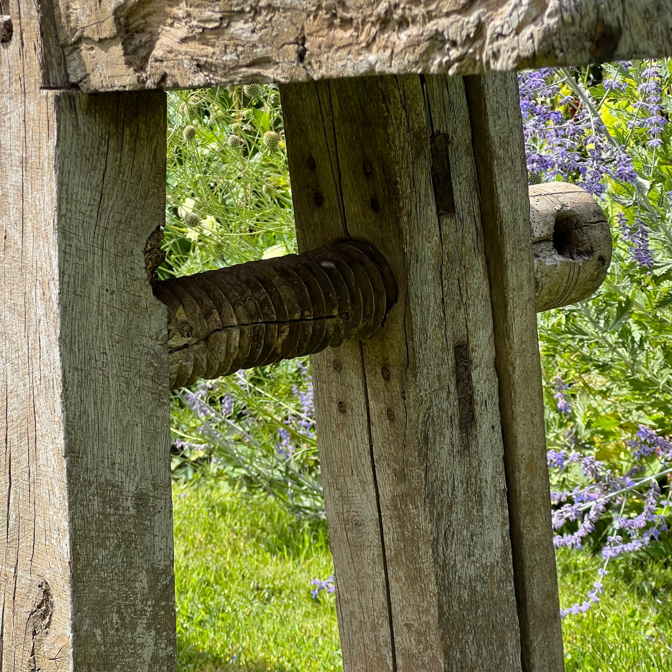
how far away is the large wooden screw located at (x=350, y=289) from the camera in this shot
About 98.5 centimeters.
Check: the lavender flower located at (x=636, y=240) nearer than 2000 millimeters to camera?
yes
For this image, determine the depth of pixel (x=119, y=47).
That's 82.8 centimeters.
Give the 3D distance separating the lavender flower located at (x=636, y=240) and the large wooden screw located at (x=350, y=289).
Looks like 56.7 centimeters.
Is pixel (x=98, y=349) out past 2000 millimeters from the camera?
no
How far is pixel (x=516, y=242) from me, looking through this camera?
It's roughly 104.8 centimeters from the lens.
